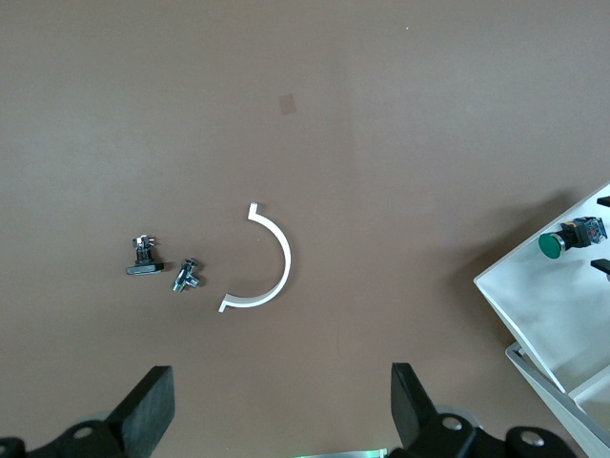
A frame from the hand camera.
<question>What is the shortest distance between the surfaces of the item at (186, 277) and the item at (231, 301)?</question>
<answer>4.7 cm</answer>
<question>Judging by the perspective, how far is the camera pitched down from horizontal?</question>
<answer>80 degrees</answer>
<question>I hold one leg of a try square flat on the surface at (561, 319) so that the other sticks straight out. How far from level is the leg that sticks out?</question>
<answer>85 degrees</answer>
